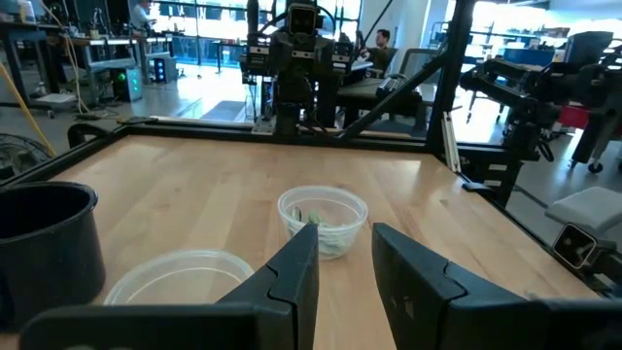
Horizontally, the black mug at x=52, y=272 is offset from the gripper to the left.
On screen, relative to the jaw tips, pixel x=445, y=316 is lower.
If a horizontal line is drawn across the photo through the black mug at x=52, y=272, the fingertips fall above it.
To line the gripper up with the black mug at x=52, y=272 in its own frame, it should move 22 cm left and 10 cm down.
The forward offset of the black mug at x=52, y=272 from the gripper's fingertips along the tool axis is 11 cm.
